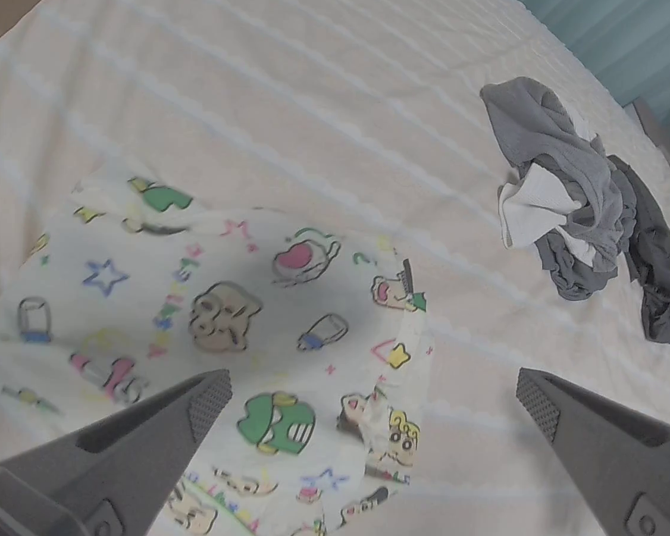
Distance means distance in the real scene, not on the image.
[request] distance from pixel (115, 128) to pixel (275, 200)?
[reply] Around 16 cm, point to point.
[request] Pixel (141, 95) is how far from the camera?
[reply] Looks like 24 cm.
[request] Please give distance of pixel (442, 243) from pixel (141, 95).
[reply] My estimate is 34 cm.
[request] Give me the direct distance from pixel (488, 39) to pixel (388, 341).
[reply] Roughly 65 cm.
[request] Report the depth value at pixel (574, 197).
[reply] I'd estimate 33 cm.
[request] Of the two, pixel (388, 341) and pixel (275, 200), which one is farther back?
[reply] The more distant is pixel (275, 200).
